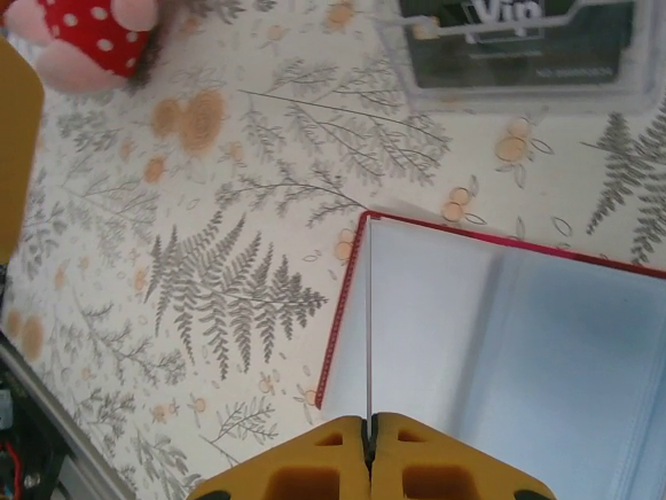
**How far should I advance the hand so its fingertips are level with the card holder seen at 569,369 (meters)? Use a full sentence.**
Only counting the approach direction, the card holder seen at 569,369 is forward of the fingertip plane by 0.069 meters.

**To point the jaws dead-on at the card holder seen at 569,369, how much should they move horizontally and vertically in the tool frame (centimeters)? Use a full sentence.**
The in-plane displacement from the gripper axis to the card holder seen at 569,369 amounts to 7.6 centimeters right and 3.6 centimeters down.

